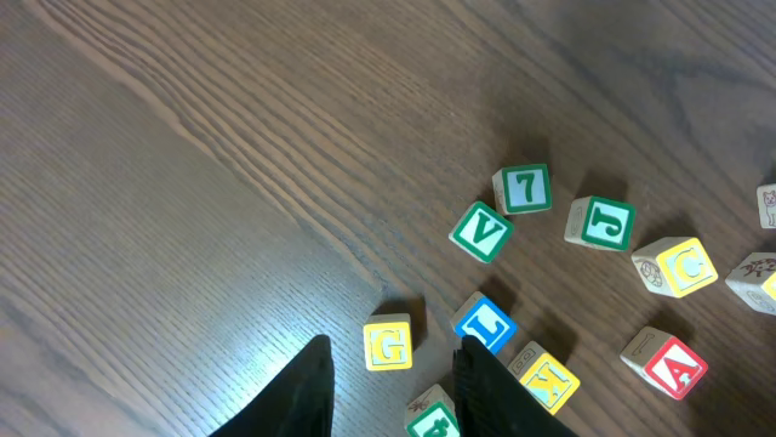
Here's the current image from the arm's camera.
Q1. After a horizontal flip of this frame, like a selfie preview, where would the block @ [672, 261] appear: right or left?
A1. left

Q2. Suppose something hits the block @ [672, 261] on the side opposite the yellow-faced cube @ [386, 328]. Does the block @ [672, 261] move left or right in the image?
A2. left

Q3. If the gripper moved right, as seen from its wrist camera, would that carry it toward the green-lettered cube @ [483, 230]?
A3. yes

